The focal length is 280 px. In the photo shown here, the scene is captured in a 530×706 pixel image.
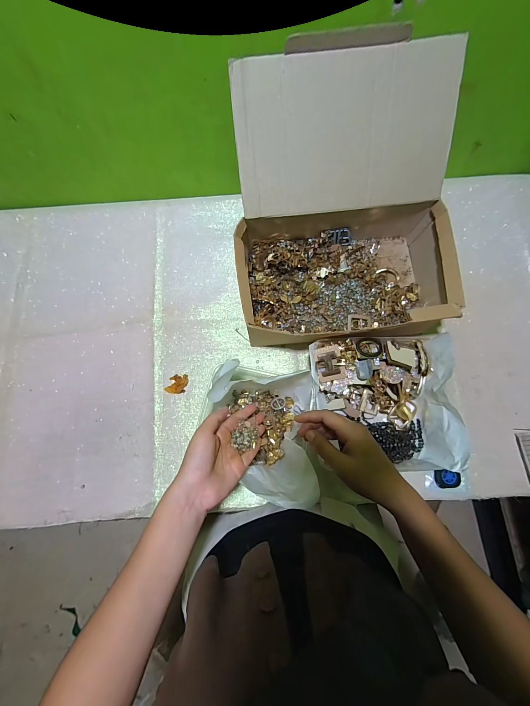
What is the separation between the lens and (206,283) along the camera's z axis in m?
0.54

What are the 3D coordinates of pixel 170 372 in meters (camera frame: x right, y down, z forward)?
(-0.169, 0.035, 0.494)

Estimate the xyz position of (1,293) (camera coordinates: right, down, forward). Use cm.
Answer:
(-50.0, -11.3, 52.6)

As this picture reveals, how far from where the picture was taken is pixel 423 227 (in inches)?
19.22

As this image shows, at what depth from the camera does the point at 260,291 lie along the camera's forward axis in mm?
508

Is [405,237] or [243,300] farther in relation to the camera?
[405,237]

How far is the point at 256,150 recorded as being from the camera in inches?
16.12

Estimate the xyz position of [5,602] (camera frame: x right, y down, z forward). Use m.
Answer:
(-0.943, 0.905, 1.007)

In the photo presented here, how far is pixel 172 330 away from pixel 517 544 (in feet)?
3.76

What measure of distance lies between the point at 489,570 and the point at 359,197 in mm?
1324

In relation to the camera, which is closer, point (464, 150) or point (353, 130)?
point (353, 130)

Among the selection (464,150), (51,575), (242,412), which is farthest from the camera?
(51,575)

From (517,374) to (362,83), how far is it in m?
0.51

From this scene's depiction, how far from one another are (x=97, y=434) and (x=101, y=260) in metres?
0.33

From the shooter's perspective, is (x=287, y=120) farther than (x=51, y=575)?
No

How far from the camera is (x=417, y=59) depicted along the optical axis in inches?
14.28

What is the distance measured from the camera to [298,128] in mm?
402

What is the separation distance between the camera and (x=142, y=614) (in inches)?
9.78

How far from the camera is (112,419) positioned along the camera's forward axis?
0.48 m

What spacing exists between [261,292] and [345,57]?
331 mm

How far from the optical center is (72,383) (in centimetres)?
49.3

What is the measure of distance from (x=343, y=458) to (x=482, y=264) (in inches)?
19.82

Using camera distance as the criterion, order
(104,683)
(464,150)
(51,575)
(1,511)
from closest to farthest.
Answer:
(104,683)
(1,511)
(464,150)
(51,575)
